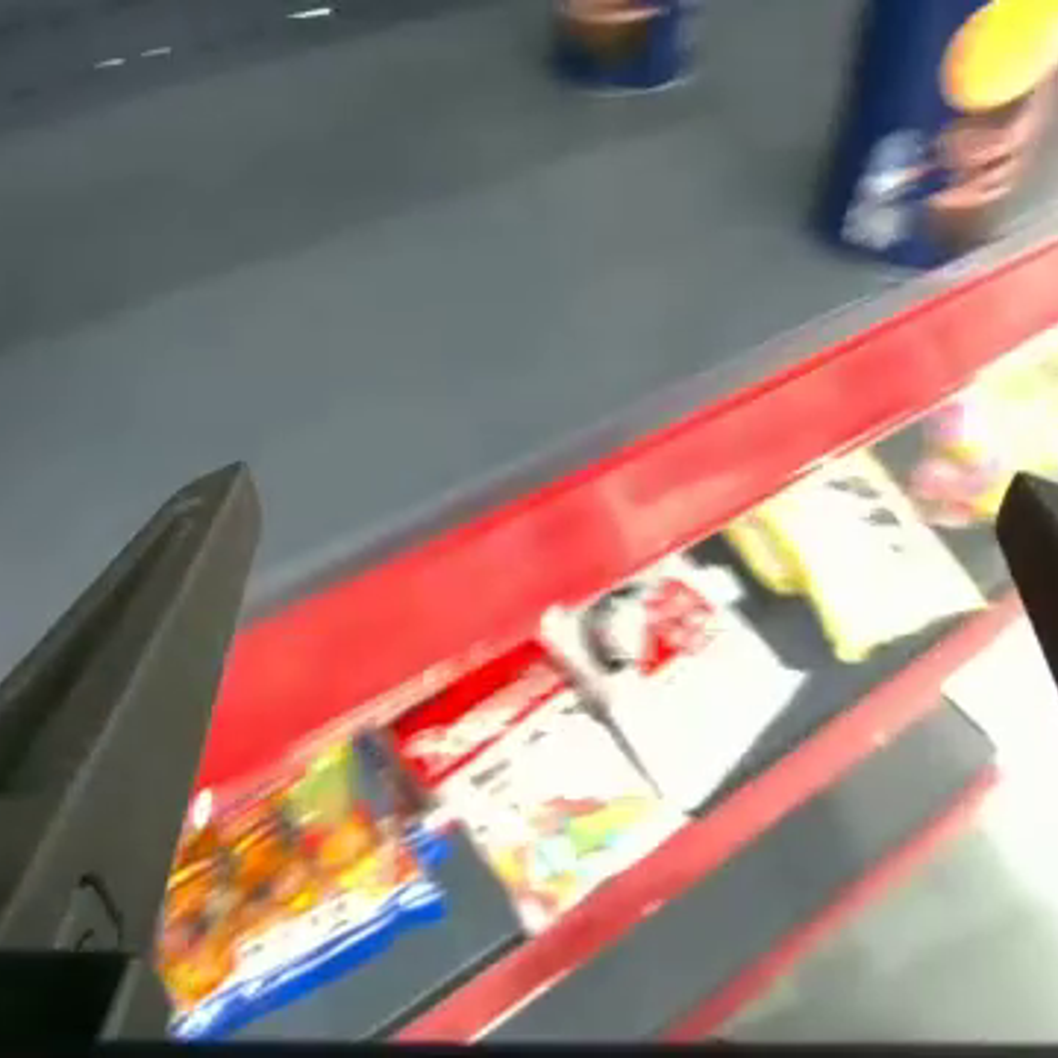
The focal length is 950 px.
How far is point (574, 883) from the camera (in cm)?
60.5
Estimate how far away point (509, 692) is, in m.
0.64
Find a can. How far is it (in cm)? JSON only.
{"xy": [959, 60], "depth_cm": 29.2}
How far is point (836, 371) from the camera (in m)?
0.30
